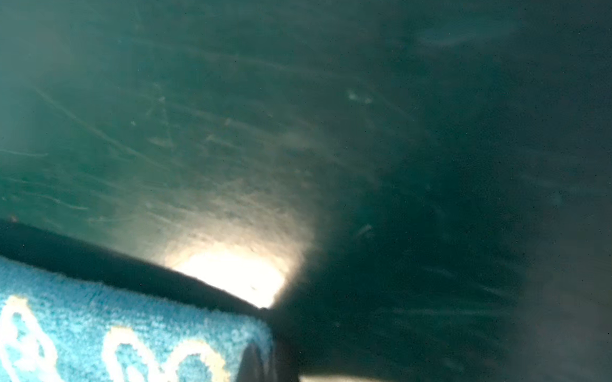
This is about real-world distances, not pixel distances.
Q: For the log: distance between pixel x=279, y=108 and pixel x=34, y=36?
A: ~7.1cm
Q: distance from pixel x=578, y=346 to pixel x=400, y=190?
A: ~4.2cm
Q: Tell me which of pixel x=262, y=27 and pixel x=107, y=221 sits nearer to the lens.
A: pixel x=262, y=27
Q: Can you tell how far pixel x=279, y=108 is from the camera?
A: ~7.4cm
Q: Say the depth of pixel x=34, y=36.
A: ~8.4cm
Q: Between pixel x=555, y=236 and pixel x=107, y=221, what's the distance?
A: ~10.6cm
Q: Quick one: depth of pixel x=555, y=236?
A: ~7.0cm
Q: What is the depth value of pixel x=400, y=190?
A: ~7.4cm
